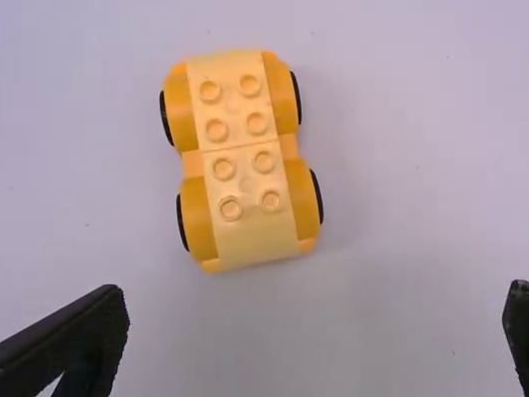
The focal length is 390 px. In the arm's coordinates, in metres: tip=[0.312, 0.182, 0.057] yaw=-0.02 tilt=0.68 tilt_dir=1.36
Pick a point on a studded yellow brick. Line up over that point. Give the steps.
Studded yellow brick: at (248, 201)
Spot straight below the gripper: (285, 275)
Error right in the image ≈ -0.018 m
Error up in the image ≈ 0.032 m
Image right, in the arm's axes = (cos(yaw), sin(yaw)) = (cos(-0.02), sin(-0.02)) = (1.000, -0.020)
Image up, in the arm's axes = (-sin(yaw), cos(yaw)) = (0.020, 1.000)
Move = error right * image right + error up * image up = -0.018 * (1.000, -0.020) + 0.032 * (0.020, 1.000) = (-0.017, 0.032) m
Target = tip + move = (0.312, 0.182) + (-0.017, 0.032) = (0.295, 0.214) m
Length of the move = sqrt((-0.017)^2 + 0.032^2) = 0.036 m
Lined up before moving (within 0.02 m)? 0.036 >= 0.02, so no
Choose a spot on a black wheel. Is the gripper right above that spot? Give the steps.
Black wheel: at (162, 101)
Spot straight below the gripper: (285, 275)
Error right in the image ≈ -0.056 m
Error up in the image ≈ 0.075 m
Image right, in the arm's axes = (cos(yaw), sin(yaw)) = (cos(-0.02), sin(-0.02)) = (1.000, -0.020)
Image up, in the arm's axes = (-sin(yaw), cos(yaw)) = (0.020, 1.000)
Move = error right * image right + error up * image up = -0.056 * (1.000, -0.020) + 0.075 * (0.020, 1.000) = (-0.054, 0.076) m
Target = tip + move = (0.312, 0.182) + (-0.054, 0.076) = (0.258, 0.258) m
Length of the move = sqrt((-0.054)^2 + 0.076^2) = 0.093 m
Lined up (within 0.02 m)? 0.093 >= 0.02, so no
